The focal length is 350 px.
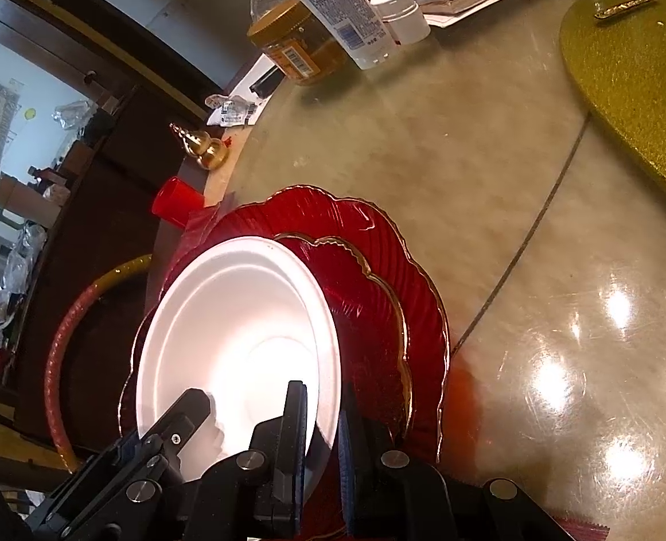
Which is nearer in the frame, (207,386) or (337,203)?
(337,203)

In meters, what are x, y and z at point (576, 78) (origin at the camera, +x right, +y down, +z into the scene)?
(0.163, -0.134, 0.170)

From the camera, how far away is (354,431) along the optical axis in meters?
0.089

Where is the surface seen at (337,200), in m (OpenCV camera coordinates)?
(0.002, -0.030, 0.151)

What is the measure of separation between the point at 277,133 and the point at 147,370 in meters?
0.290

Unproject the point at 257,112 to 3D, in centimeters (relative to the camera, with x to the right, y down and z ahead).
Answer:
(-9.6, -20.9, 42.5)

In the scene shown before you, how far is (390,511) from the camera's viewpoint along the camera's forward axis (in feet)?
0.204

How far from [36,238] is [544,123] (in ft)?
3.893

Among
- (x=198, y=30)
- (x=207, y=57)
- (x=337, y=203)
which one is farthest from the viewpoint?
(x=207, y=57)

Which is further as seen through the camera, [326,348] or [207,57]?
[207,57]

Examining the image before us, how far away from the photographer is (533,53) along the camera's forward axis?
0.729 feet

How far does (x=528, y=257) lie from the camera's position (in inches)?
6.67

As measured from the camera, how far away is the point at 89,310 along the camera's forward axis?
2.700ft

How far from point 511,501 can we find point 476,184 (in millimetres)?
188

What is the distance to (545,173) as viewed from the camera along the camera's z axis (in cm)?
18.2

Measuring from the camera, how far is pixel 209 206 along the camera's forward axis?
0.371 metres

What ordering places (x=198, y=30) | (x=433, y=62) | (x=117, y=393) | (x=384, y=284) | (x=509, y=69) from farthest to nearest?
(x=198, y=30) → (x=117, y=393) → (x=433, y=62) → (x=509, y=69) → (x=384, y=284)

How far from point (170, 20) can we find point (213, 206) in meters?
1.599

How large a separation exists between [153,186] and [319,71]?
1.045 meters

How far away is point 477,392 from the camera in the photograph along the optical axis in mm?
156

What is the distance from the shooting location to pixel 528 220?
177 mm

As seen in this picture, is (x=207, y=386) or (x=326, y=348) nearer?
(x=326, y=348)

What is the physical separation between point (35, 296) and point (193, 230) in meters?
0.779
